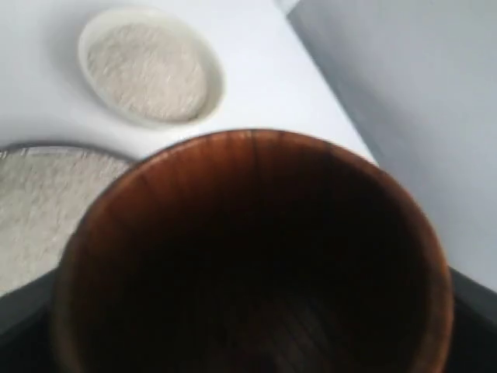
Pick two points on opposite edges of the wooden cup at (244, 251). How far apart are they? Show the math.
Physical size ≈ 7.1 cm
Edges: (64, 251), (441, 251)
Size in the image = 441 − 64 = 377 px
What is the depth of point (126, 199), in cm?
8.5
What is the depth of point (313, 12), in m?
0.553
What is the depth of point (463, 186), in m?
0.457
